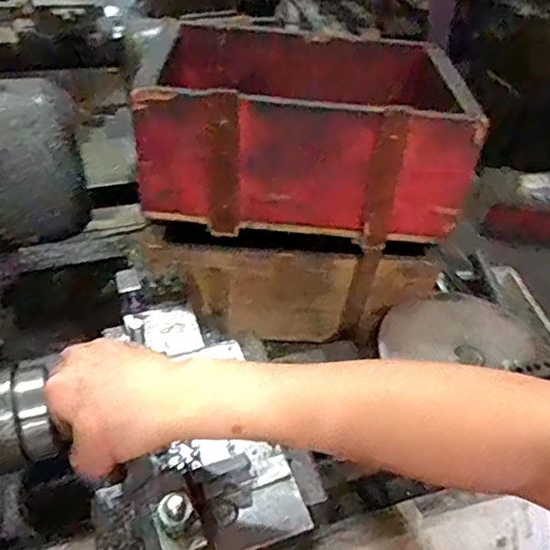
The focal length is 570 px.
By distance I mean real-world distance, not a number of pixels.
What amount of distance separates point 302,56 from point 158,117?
0.296 meters

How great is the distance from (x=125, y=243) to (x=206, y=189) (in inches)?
12.74

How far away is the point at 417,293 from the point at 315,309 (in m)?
0.127

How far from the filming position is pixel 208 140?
577 millimetres

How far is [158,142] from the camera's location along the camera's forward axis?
1.917ft

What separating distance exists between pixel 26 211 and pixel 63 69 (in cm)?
61.9

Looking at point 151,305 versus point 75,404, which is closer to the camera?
point 75,404

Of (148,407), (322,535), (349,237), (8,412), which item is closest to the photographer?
(148,407)

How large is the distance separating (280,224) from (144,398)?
341mm

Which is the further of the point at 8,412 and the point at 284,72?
the point at 284,72

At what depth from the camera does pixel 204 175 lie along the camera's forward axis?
0.605m

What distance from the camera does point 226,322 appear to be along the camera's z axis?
2.410ft

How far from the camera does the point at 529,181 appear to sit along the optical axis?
87.05 inches

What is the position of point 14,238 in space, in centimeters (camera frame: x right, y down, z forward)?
(-29.1, -4.1, 64.2)

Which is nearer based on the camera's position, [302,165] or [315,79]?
[302,165]

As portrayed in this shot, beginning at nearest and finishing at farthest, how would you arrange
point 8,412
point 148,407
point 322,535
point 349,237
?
point 148,407, point 8,412, point 322,535, point 349,237

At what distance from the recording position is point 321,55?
76.6 cm

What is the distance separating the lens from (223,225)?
2.124 feet

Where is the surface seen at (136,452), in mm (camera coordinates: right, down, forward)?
(-85, 109, 351)

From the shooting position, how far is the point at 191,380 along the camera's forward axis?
0.347 meters

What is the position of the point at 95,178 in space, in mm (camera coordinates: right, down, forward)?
(-382, -206, 1219)

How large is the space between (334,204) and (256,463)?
0.997ft

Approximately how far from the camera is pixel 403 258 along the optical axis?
67.9cm
